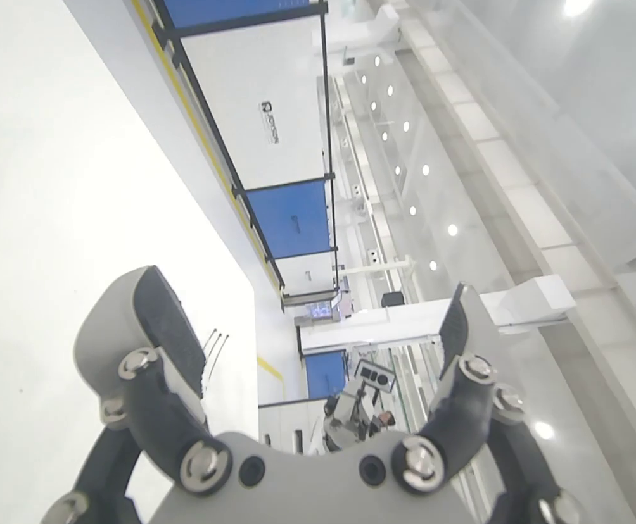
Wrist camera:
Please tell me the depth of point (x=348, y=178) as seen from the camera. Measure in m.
5.407

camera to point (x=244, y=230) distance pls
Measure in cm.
267.8

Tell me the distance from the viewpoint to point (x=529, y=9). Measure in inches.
104.4

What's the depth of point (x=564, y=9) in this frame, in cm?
233.4

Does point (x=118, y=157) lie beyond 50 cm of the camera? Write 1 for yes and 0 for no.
0

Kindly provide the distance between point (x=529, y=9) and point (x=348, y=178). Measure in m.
3.195

